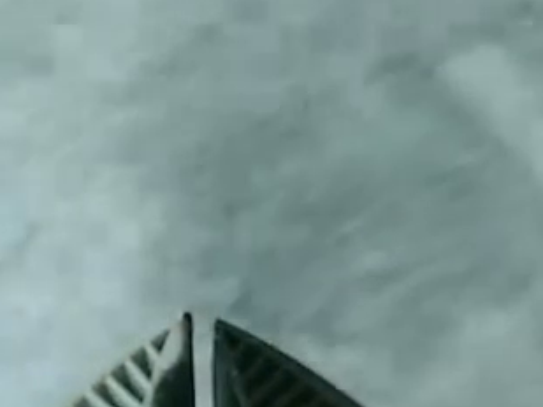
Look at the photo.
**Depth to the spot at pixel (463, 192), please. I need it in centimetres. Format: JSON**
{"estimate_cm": 13}

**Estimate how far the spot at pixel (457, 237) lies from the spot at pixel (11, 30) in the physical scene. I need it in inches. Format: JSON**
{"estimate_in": 3}

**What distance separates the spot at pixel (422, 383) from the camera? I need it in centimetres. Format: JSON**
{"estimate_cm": 13}

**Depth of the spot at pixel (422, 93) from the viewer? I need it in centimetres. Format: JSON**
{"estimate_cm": 12}

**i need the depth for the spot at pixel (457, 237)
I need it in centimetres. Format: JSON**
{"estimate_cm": 13}

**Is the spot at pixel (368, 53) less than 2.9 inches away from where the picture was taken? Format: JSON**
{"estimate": false}

